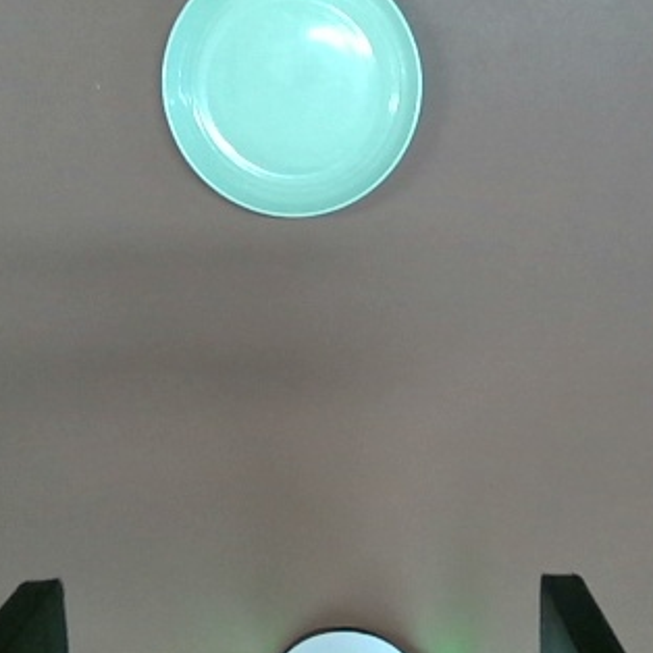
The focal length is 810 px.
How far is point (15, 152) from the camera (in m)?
0.656
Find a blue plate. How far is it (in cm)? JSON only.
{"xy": [294, 65], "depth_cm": 62.9}
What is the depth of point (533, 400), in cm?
69.8
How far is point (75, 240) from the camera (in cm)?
67.3
